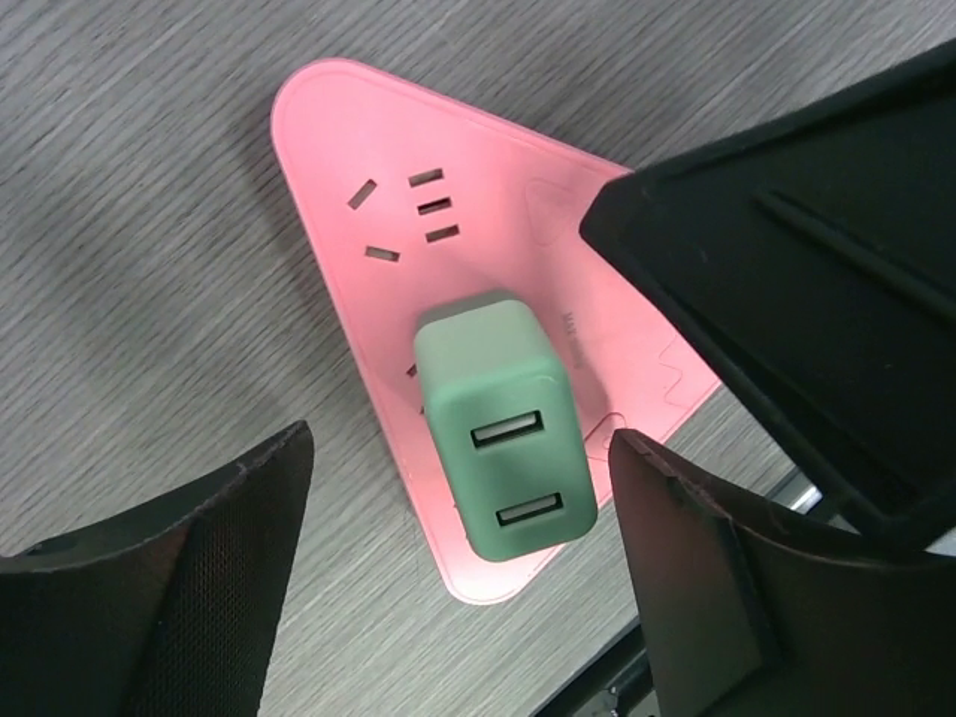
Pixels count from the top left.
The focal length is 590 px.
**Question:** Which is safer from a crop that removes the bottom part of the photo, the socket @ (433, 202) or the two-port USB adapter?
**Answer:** The socket.

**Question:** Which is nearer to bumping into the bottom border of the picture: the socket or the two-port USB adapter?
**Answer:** The two-port USB adapter.

